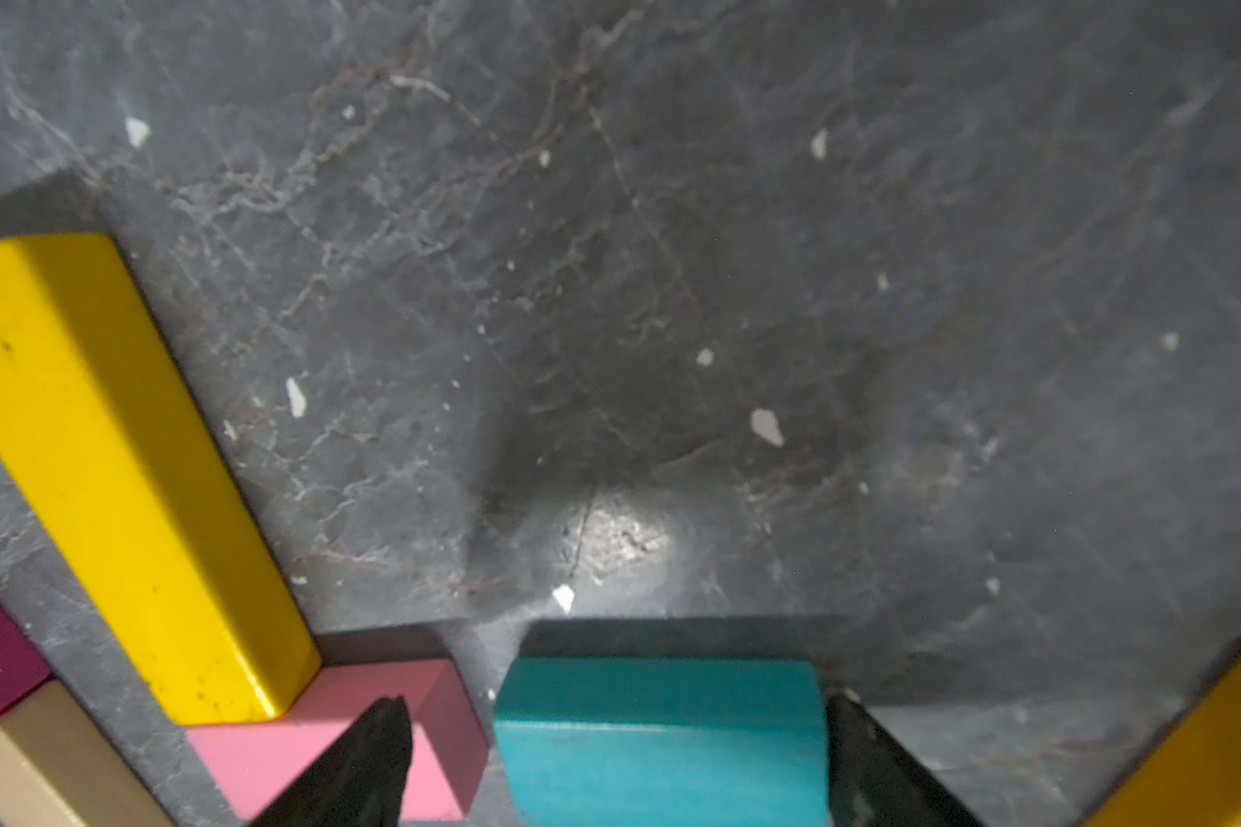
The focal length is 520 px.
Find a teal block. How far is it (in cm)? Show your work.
Position in the image: (651, 748)
Opposite edges: (500, 750), (827, 754)
Apparent size = sqrt((827 - 500)**2 + (754 - 750)**2) = 327 px
Actual size ~ 6.1 cm
Depth = focal length * actual size / apparent size = 520 * 6.1 / 327 = 9.7 cm
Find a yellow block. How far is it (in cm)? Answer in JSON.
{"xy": [32, 323], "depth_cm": 8.1}
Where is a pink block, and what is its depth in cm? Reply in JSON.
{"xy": [258, 755], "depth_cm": 11.2}
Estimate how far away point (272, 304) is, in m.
0.09
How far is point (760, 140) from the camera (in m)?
0.07
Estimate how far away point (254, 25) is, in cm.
7.5
